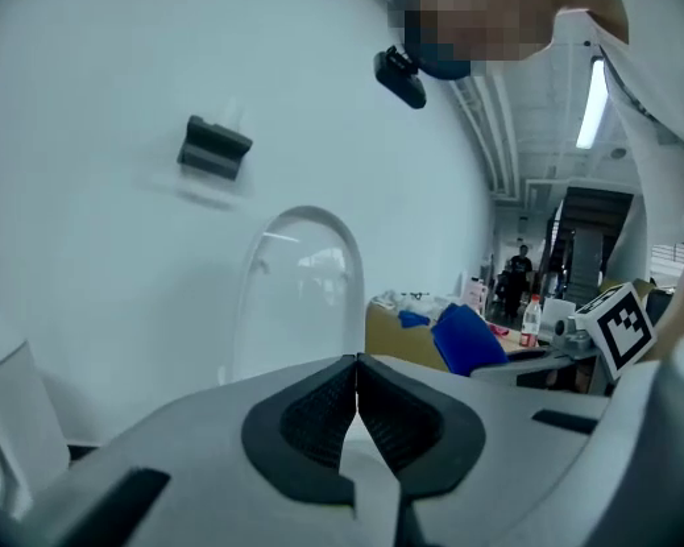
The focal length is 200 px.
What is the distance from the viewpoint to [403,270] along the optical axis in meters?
1.20

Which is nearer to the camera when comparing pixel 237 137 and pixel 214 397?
pixel 214 397

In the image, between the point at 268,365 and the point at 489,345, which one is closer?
the point at 489,345

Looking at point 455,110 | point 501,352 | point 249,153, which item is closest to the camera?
point 501,352

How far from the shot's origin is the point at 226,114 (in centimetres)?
42.7

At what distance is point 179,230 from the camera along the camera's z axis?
17.43 inches

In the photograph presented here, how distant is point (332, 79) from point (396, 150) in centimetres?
48.9

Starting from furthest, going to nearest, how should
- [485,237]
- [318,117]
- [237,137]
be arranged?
[485,237]
[318,117]
[237,137]

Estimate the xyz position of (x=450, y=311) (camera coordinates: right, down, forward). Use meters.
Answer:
(0.121, 0.044, 0.207)

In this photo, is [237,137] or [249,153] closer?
[237,137]

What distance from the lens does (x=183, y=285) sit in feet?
1.56

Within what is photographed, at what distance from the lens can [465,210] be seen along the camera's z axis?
1.86m

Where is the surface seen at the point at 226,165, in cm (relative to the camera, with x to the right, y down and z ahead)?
(-29.4, -26.7, 42.2)

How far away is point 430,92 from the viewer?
1.08m

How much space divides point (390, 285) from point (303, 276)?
716mm

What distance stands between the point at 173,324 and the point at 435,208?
5.246 ft

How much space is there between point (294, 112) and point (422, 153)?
0.91 m

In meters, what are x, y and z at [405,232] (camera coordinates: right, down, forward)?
(0.373, -0.239, 1.127)

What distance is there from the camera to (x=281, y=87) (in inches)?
19.73

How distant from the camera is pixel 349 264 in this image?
0.62 metres

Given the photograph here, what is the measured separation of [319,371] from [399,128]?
1243mm

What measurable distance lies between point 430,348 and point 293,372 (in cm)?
80.9

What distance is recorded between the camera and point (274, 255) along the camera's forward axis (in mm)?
469
